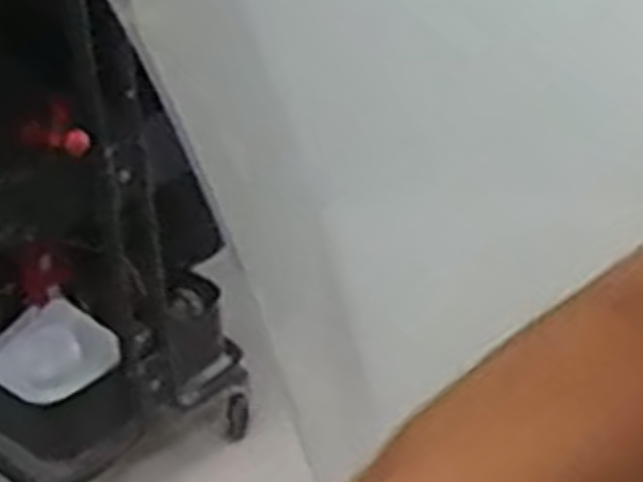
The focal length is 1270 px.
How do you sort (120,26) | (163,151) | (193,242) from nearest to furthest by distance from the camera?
(120,26) → (163,151) → (193,242)

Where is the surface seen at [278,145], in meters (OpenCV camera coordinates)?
(-0.050, -0.113, 1.507)

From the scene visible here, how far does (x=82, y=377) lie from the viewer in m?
1.536

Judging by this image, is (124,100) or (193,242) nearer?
(124,100)

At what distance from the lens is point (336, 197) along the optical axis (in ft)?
5.287

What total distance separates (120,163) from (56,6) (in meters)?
0.223

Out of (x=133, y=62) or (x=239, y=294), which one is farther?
(x=239, y=294)

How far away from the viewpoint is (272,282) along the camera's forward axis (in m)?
1.696

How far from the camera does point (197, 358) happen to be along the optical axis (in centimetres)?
168.3

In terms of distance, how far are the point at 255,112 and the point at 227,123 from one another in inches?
1.42

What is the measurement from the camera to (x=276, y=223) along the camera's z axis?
1609 millimetres

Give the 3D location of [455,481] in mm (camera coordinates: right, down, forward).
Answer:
(30, 54, 284)

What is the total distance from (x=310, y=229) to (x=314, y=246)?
0.125 ft

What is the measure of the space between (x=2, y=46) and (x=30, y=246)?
1.209 ft

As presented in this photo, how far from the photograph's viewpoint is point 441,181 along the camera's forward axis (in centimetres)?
162.5

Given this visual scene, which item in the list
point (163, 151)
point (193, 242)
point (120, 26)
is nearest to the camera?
point (120, 26)

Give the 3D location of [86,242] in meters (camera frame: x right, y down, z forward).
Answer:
(-0.302, 0.003, 1.641)

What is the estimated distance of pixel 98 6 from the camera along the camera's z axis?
1.322 metres

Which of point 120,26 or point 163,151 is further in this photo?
point 163,151

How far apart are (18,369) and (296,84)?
501 millimetres

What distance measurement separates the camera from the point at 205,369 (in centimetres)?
171.3

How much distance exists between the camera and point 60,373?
153.8 centimetres

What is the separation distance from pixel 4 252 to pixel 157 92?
0.397m
